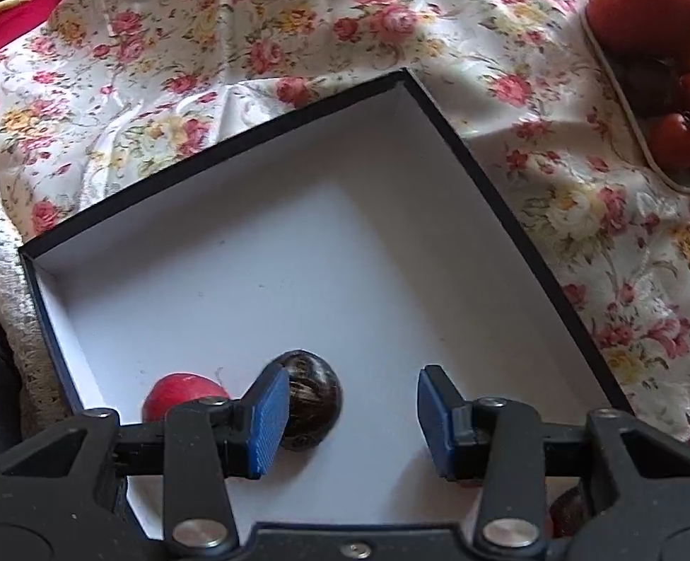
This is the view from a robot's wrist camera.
Out of the white floor @ (310,217) and the dark brown fruit @ (314,395), which one is the farther away? Answer: The white floor
What's the straight distance from pixel (333,257) over to the dark brown fruit @ (314,395)? Roughly is fine. Write numbers in words. Answer: Seventy-two millimetres
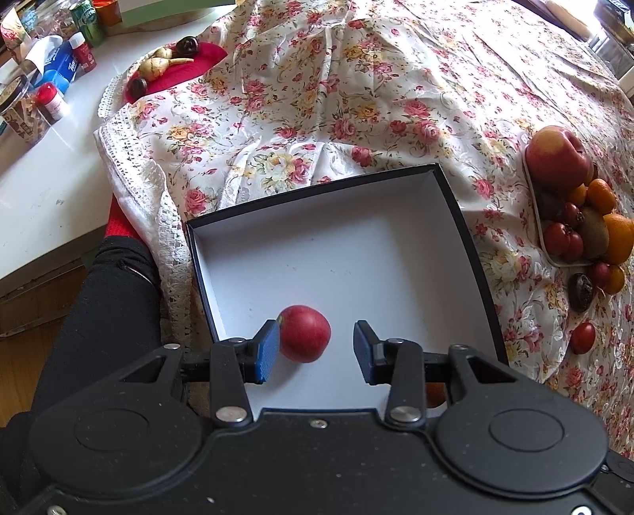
Out of the red fruit @ (304,333) and the white box @ (340,237), which one is the farther away? Answer: The white box
What's the straight distance from pixel (75,194) over to the white box @ (340,237)? Roughly is fine. Write numbers in words. Answer: Three hundred eighty-seven millimetres
